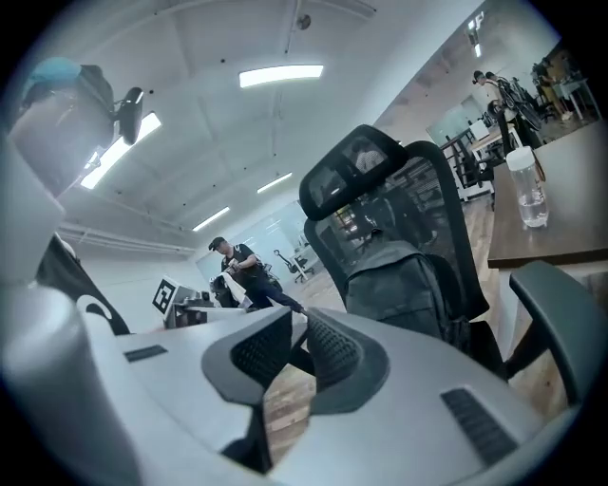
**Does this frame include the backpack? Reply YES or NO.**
YES

